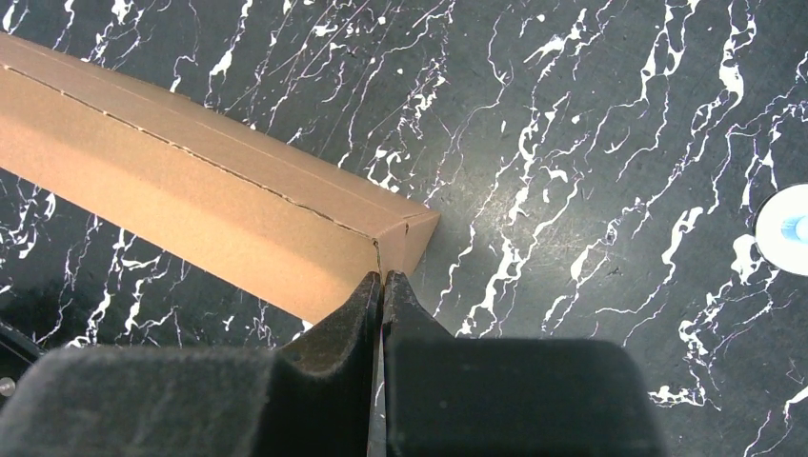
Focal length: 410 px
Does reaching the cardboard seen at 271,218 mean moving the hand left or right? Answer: left
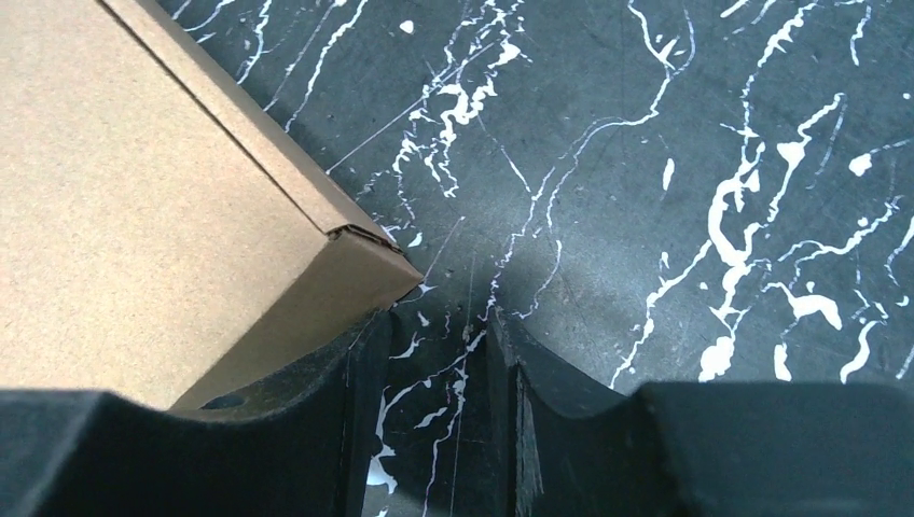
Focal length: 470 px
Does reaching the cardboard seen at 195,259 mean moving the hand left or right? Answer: left
